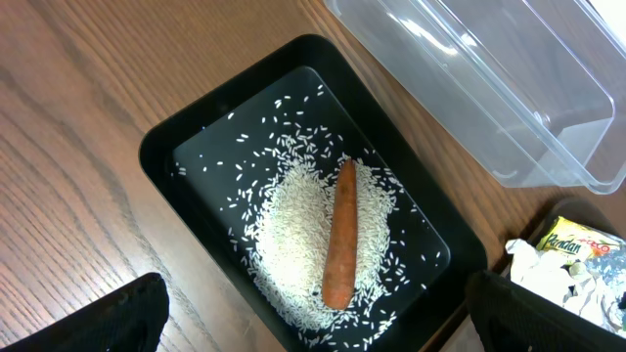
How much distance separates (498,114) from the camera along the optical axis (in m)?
0.263

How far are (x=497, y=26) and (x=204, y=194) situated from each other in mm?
375

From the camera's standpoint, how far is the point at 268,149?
0.948ft

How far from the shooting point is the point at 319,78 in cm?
30.7

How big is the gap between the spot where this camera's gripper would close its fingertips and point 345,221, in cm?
18.4

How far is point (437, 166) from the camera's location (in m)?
0.332

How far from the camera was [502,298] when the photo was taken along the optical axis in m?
0.075

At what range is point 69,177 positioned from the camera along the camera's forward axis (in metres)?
0.253

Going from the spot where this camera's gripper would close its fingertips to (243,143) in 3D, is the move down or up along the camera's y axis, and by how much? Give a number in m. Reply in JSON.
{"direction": "up", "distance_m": 0.064}

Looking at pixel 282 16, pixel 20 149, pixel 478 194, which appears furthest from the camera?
pixel 478 194

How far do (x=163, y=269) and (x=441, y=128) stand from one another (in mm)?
300

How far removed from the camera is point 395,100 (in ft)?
1.082

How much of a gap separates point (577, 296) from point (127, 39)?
498 mm

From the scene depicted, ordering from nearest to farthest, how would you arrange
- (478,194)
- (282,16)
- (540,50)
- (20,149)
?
(20,149) < (282,16) < (478,194) < (540,50)

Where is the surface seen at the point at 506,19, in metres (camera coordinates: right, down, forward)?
(0.225, -0.186, 0.371)

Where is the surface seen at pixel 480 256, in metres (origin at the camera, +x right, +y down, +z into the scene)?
(0.152, 0.074, 0.291)

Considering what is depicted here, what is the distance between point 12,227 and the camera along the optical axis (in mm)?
241

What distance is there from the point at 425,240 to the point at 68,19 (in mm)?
379

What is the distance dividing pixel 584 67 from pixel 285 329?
1.345 ft

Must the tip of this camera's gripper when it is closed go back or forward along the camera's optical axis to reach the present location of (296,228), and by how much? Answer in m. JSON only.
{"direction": "forward", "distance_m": 0.190}

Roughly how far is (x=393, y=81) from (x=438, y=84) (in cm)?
5.6

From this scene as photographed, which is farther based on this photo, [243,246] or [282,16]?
[282,16]

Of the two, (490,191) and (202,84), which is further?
(490,191)

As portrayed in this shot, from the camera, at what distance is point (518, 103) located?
0.239 meters

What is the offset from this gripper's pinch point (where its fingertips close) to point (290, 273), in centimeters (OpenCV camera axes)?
(-2.1, 5.1, 18.4)

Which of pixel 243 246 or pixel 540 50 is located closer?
pixel 243 246

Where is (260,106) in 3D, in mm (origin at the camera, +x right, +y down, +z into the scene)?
(-50, -65, 292)
